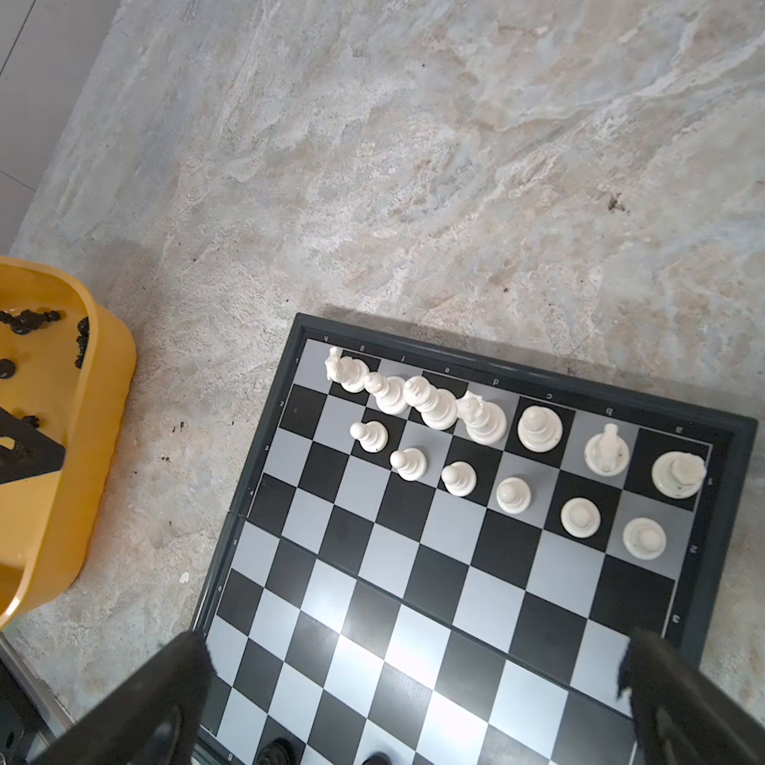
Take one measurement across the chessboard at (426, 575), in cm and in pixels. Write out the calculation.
Actual span ~ 25.1 cm
Endpoints: (223, 528), (704, 640)
Span in the image = sqrt((704 - 223)**2 + (640 - 528)**2) = 494 px
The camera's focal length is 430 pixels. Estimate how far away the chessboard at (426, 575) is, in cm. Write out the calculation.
Distance = focal length * actual span / span in the image = 430 * 25.1 / 494 = 21.8 cm
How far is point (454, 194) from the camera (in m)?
0.28
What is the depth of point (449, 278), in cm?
26.8
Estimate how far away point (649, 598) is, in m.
0.18
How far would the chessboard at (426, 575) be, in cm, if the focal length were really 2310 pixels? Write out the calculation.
Distance = focal length * actual span / span in the image = 2310 * 25.1 / 494 = 117.4 cm
